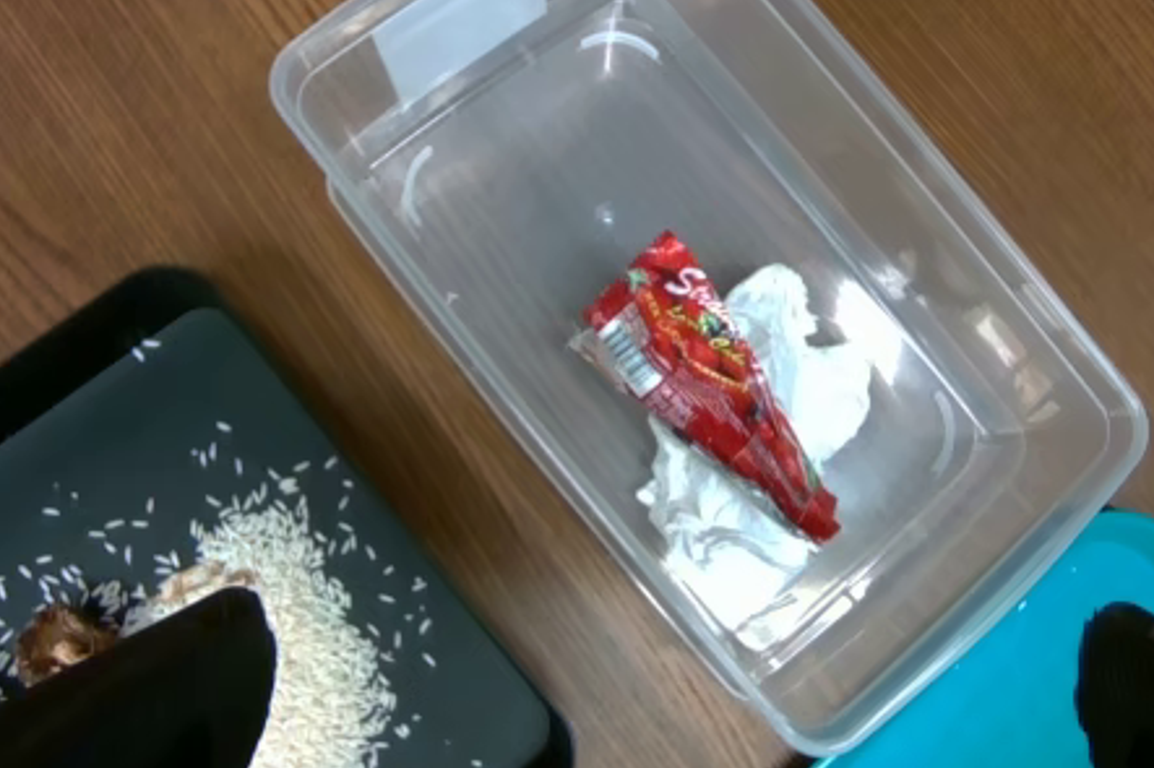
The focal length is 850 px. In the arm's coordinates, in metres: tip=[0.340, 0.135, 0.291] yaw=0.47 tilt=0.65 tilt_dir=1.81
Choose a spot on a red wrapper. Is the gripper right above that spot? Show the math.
Red wrapper: pixel (668, 347)
Where the gripper would land: (564, 525)
Error right in the image: about 0.035 m
Error up in the image: about 0.072 m
Image right, in the arm's axes = (cos(yaw), sin(yaw)) = (cos(0.47), sin(0.47)) = (0.892, 0.453)
Image up, in the arm's axes = (-sin(yaw), cos(yaw)) = (-0.453, 0.892)
Move = error right * image right + error up * image up = 0.035 * (0.892, 0.453) + 0.072 * (-0.453, 0.892) = (-0.001, 0.080) m
Goal = tip + move = (0.340, 0.135) + (-0.001, 0.080) = (0.339, 0.215) m
Distance to move = sqrt((-0.001)^2 + 0.080^2) = 0.080 m
Lined up (within 0.02 m)? 0.080 >= 0.02, so no
